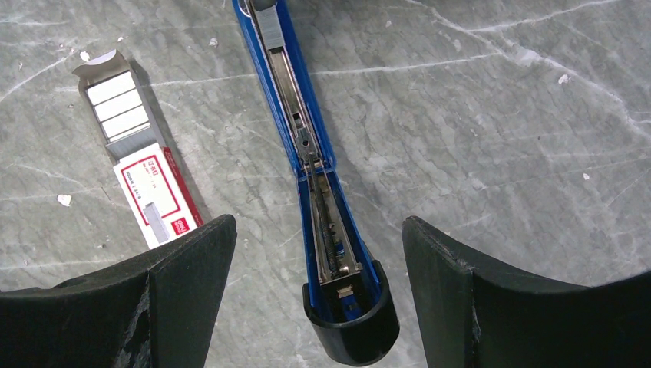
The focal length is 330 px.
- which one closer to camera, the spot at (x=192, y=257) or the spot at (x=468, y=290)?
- The spot at (x=468, y=290)
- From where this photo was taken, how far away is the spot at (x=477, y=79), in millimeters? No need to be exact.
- 251 mm
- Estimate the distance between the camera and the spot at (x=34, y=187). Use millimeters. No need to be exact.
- 244 mm
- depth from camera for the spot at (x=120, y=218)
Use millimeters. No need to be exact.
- 246 mm
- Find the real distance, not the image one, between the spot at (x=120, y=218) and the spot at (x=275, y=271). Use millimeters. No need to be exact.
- 122 mm
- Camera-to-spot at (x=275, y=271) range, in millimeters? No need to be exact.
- 249 mm
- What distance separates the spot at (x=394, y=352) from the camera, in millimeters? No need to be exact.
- 253 mm
